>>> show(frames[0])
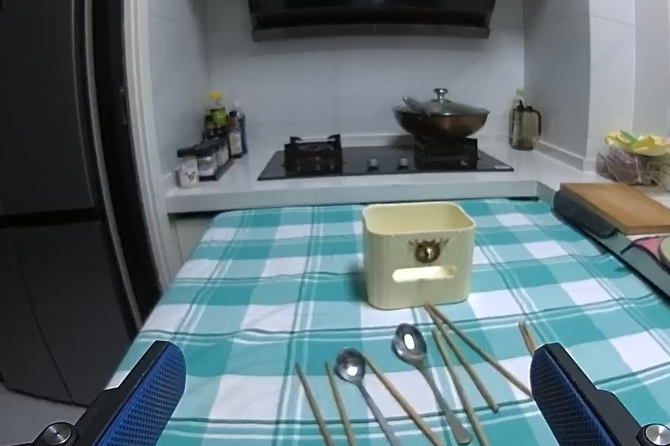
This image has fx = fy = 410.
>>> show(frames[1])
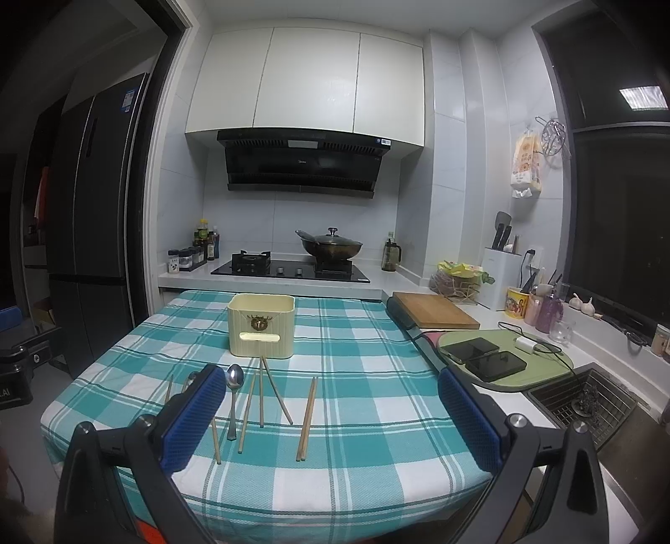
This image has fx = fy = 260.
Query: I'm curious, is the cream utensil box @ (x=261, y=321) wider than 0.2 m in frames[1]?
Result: no
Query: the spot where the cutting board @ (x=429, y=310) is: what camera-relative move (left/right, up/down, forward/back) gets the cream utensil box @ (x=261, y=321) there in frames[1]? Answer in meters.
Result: 0.474 m right, 0.005 m up, 0.220 m forward
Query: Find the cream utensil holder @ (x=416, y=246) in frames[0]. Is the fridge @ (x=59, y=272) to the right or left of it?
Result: left
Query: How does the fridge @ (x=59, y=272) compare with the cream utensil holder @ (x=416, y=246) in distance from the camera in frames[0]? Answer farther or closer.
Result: farther
